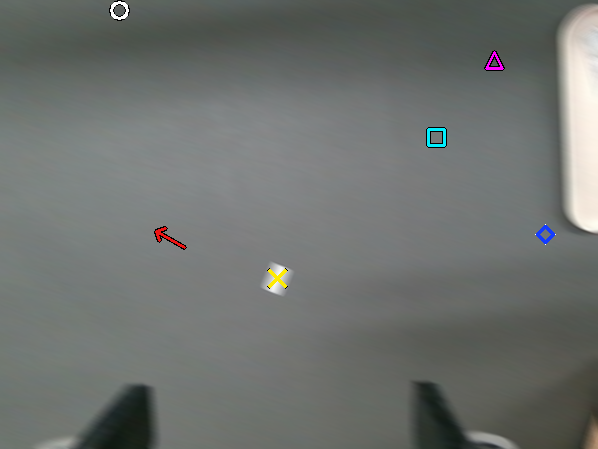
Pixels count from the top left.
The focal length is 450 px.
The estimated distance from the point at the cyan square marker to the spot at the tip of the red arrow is 36.4 cm.
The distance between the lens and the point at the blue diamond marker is 53.5 cm.
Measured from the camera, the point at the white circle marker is 55.0 cm away.
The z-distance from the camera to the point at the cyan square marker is 53.6 cm.
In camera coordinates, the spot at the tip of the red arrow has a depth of 56.8 cm.
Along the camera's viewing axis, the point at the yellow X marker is 56.2 cm out.
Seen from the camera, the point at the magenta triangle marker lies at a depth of 52.5 cm.
